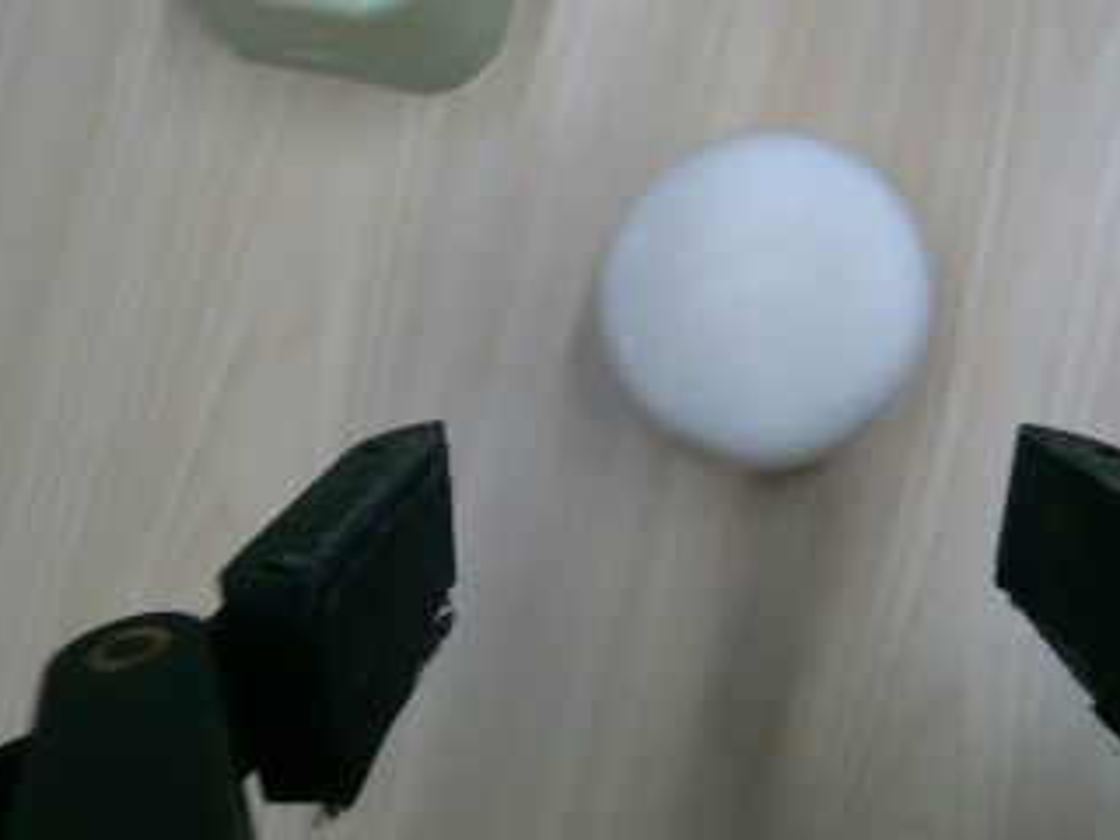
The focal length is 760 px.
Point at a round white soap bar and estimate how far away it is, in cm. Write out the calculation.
Position in the image: (768, 264)
Edges: (649, 414), (884, 179)
Span in the image = √((884 - 649)² + (414 - 179)²) = 332 px
Physical span ≈ 6.3 cm
Depth = focal length · physical span / span in the image = 760 · 6.3 / 332 = 14.4 cm
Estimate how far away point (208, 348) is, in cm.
20.1
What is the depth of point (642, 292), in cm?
14.4
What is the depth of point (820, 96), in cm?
18.0
